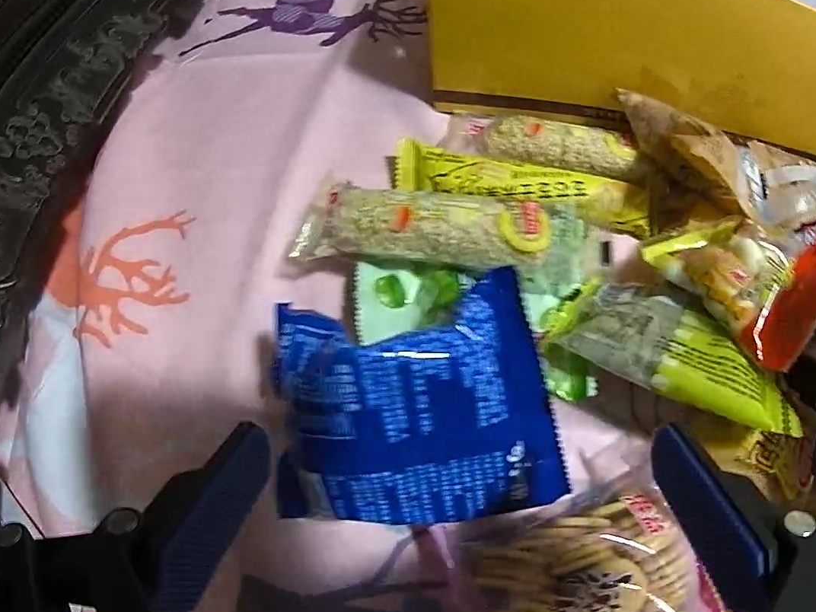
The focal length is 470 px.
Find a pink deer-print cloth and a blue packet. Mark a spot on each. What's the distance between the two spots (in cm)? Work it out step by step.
Pink deer-print cloth: at (170, 173), depth: about 25.5 cm
Blue packet: at (414, 401), depth: about 13.9 cm
Gap in the image plane: about 20.4 cm
Depth gap = 25.5 - 13.9 = 11.6 cm
Distance = sqrt(gap in the image plane^2 + depth gap^2) = sqrt(20.4^2 + 11.6^2) = 23.5 cm
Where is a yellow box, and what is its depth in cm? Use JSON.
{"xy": [612, 28], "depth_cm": 19.9}
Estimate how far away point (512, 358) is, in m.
0.150
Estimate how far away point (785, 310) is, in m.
0.141
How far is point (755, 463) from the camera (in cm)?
13.5
